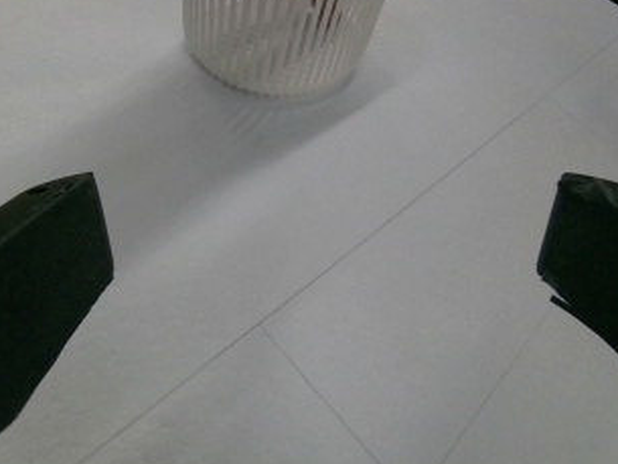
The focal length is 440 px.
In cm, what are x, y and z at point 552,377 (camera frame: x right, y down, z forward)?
(11.8, 7.1, 21.7)

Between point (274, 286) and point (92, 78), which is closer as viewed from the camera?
point (274, 286)

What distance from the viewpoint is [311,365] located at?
190mm

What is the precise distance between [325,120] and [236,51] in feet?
0.220

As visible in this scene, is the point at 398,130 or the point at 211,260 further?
the point at 398,130

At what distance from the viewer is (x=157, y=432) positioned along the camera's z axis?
16.1 cm

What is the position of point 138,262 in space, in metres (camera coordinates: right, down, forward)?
(-0.077, 0.014, 0.195)

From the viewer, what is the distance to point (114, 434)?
0.516 feet

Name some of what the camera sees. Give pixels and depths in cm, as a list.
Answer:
- basket (282,35): 23.5 cm

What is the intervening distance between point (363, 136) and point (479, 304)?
121 mm

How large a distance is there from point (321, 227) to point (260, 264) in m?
0.040

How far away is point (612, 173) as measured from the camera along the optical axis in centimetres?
32.2

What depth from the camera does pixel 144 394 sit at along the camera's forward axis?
0.548ft

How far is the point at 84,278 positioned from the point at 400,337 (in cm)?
16.0

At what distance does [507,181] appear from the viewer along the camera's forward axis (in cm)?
28.8

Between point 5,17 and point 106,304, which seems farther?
point 5,17

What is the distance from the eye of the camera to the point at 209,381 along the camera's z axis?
176mm

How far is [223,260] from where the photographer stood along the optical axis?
0.677ft
